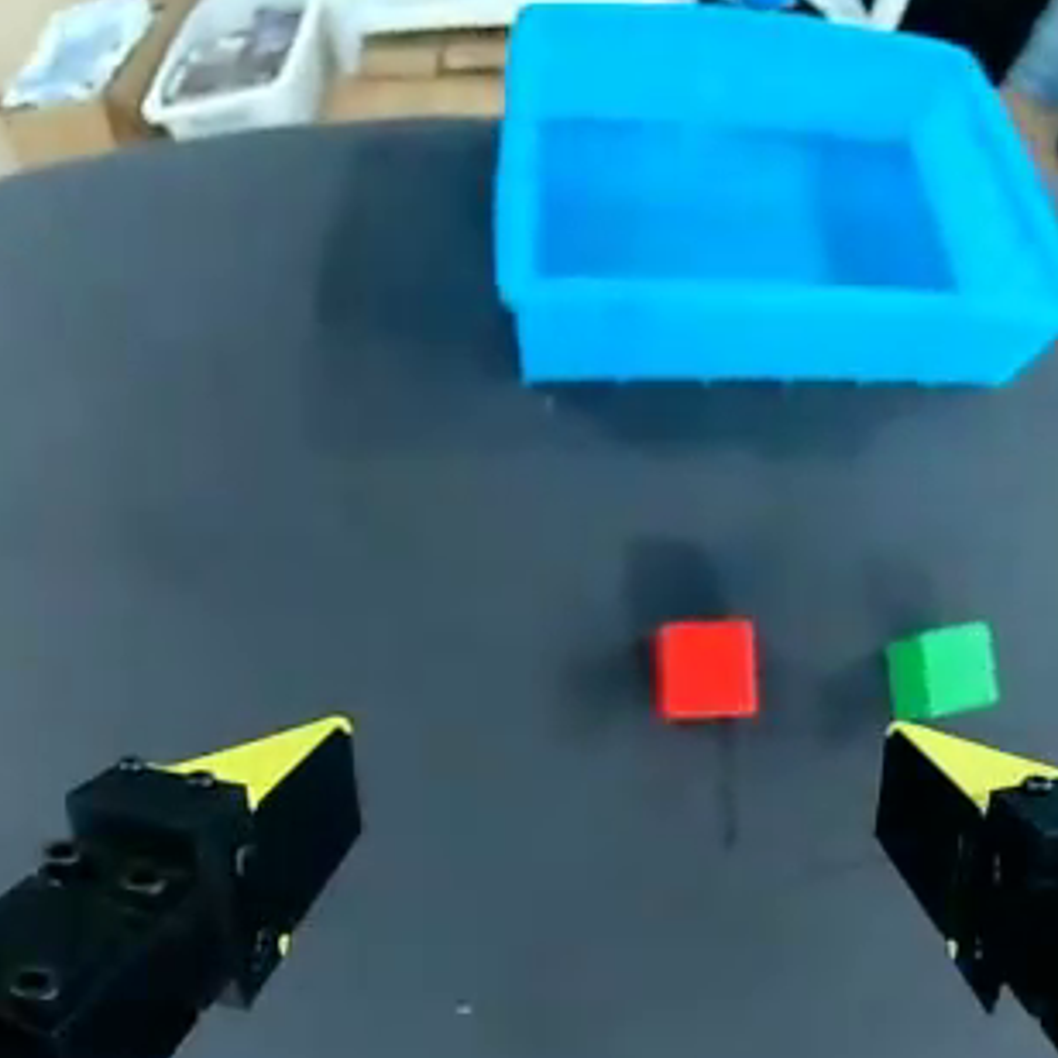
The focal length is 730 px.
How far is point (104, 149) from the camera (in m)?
1.061
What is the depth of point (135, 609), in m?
0.237
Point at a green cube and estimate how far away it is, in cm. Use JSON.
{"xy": [942, 671], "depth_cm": 23.1}
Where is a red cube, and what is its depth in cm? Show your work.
Location: (705, 657)
Endpoints: (703, 624), (709, 720)
Apparent span = √((709 - 703)² + (720 - 624)²) = 96 px
Real span ≈ 3.2 cm
Depth = focal length × real span / apparent span = 730 × 3.2 / 96 = 24.3 cm
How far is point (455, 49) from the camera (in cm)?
130.5
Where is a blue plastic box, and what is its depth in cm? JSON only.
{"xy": [743, 194], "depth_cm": 33.2}
